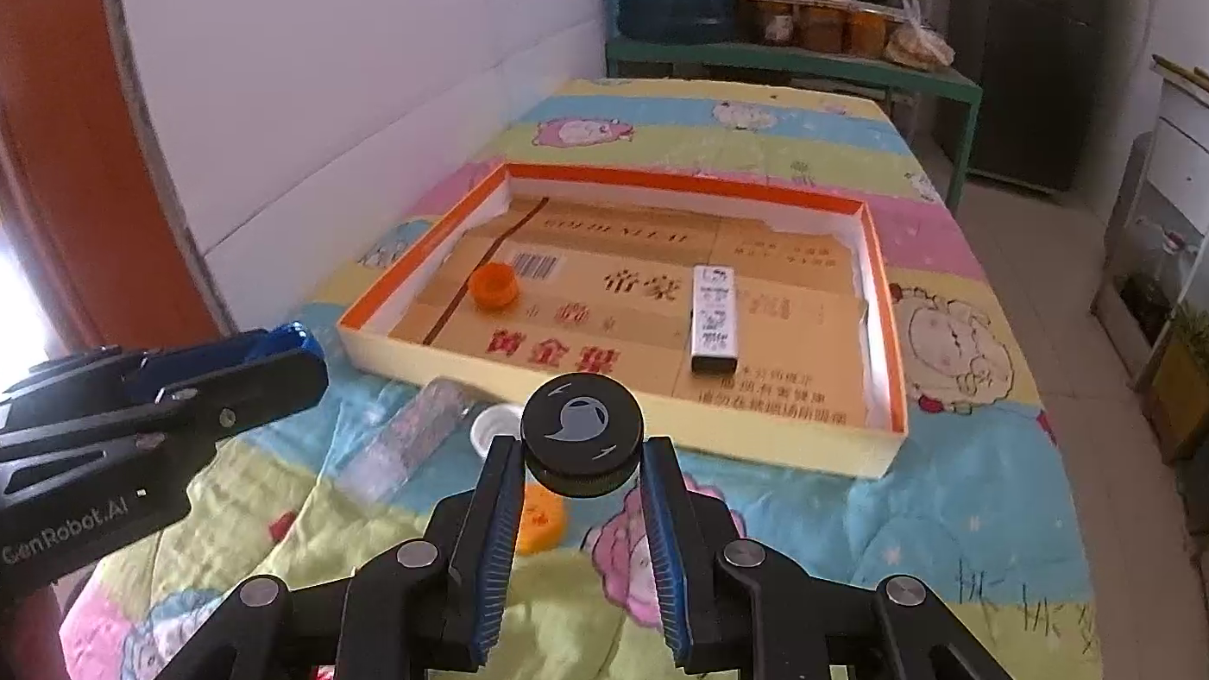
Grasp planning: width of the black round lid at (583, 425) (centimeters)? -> Roughly 3 cm
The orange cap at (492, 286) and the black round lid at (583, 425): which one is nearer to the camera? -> The black round lid
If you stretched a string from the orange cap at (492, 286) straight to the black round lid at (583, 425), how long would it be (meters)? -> Roughly 0.22 m
